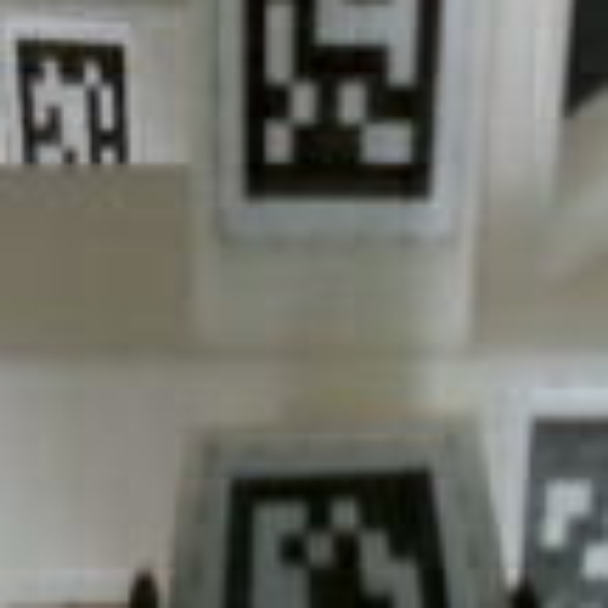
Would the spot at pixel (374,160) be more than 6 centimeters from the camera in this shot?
yes

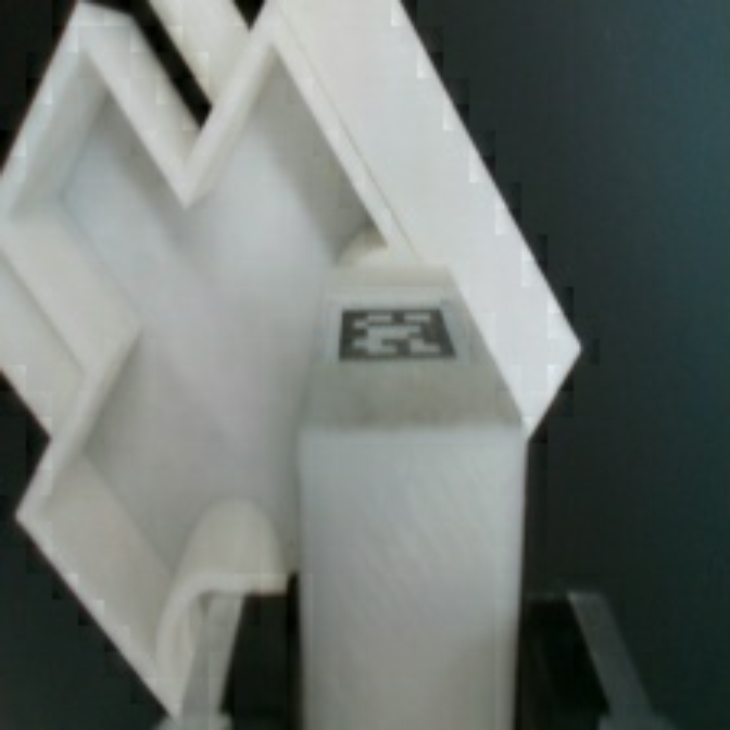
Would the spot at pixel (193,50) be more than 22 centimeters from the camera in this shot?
no

